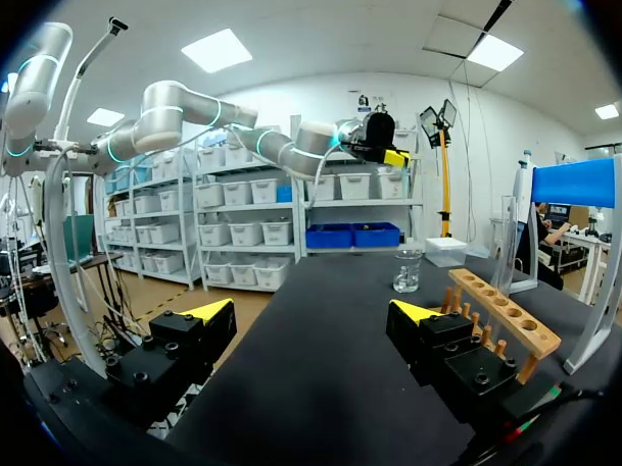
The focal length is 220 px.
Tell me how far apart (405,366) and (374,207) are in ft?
7.516

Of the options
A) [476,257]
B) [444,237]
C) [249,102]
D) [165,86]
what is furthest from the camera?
[249,102]

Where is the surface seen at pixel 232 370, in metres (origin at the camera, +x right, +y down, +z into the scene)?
(-0.101, 0.178, 0.222)

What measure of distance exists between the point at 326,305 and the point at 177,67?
9.431 feet

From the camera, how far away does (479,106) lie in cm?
188.5

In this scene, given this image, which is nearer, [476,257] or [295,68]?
[476,257]

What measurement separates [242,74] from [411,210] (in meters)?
2.664

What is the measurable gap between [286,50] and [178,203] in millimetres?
2158

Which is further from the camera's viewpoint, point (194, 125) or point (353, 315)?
point (194, 125)

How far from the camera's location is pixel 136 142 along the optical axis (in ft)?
1.216

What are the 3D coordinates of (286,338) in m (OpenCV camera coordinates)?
(-0.038, 0.163, 0.304)

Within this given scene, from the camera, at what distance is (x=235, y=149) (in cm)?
202.2

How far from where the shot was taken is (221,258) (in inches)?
95.09

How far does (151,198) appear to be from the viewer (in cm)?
237.1

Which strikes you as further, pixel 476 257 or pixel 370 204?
pixel 370 204

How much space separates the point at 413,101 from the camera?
2079 mm

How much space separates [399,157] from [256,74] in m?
2.735

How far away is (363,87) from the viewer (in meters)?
2.154

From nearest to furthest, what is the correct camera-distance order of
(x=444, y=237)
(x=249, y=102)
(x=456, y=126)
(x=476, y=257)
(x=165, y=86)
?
(x=165, y=86), (x=476, y=257), (x=444, y=237), (x=456, y=126), (x=249, y=102)

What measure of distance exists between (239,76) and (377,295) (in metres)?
2.923

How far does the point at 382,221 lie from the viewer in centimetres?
237.9

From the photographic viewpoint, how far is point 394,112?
2.144m

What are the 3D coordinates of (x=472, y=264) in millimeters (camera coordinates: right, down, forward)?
(497, 102, 525)
